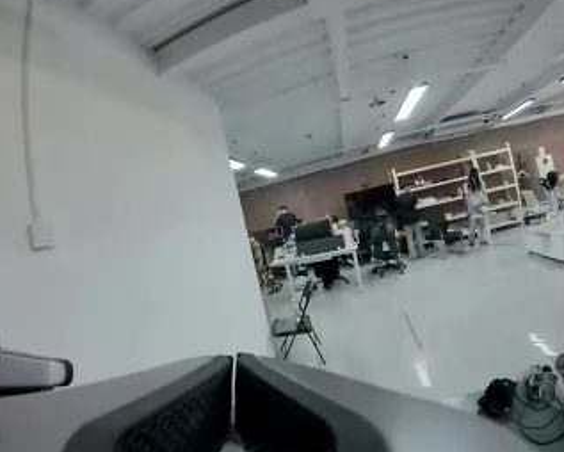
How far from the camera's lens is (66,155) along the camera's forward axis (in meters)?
0.89

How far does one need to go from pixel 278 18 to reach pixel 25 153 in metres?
1.56

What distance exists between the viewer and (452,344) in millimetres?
2297

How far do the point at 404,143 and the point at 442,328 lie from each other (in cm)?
355.7

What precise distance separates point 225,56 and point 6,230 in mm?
2076

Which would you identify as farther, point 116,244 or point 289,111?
point 289,111

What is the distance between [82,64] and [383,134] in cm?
491.4

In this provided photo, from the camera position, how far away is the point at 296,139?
164.10 inches

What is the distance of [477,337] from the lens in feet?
7.42

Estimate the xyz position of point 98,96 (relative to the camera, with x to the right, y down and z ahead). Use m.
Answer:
(-0.908, -0.666, 1.091)

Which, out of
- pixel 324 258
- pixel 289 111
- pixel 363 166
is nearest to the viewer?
pixel 289 111

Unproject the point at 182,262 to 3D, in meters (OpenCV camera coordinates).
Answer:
(-0.602, 0.225, 1.550)

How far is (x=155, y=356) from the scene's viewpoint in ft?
3.80

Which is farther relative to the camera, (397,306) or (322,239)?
(322,239)

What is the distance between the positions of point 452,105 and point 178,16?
4.46 m

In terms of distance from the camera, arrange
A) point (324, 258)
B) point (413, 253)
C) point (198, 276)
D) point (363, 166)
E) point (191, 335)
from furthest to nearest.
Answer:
point (413, 253), point (363, 166), point (324, 258), point (198, 276), point (191, 335)

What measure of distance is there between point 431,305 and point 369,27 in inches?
125.83

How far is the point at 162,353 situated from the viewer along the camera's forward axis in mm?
1209

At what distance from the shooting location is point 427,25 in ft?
6.85

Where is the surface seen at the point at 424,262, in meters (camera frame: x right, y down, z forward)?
(2.883, 0.725, 5.217)

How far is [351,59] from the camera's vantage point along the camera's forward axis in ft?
8.31

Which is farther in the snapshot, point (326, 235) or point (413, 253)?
point (413, 253)

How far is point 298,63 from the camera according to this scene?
94.93 inches
